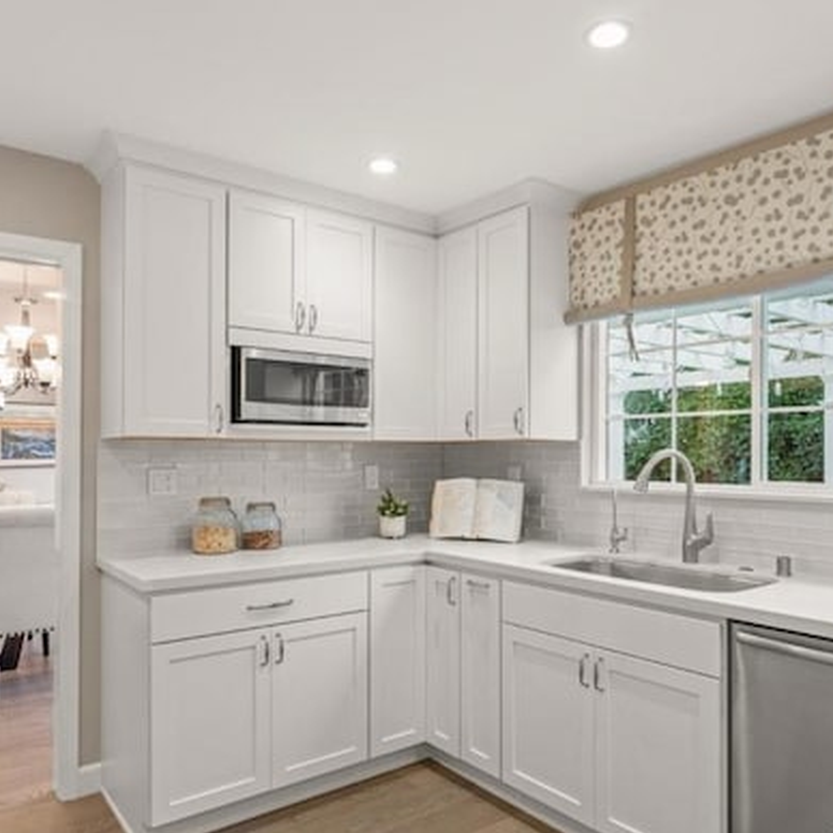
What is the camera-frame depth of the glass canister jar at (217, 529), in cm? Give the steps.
Edges: (214, 496), (214, 555)
True size parallel to the image plane ≈ 23.5 cm
Size in pixels = 555 − 496 = 59 px
Focal length ≈ 760 px
Depth = focal length × true size / size in pixels = 760 × 23.5 / 59 = 302.7 cm
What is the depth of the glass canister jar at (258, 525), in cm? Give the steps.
Edges: (260, 501), (260, 550)
True size parallel to the image plane ≈ 20.1 cm
Size in pixels = 550 − 501 = 49 px
Depth = focal length × true size / size in pixels = 760 × 20.1 / 49 = 311.8 cm
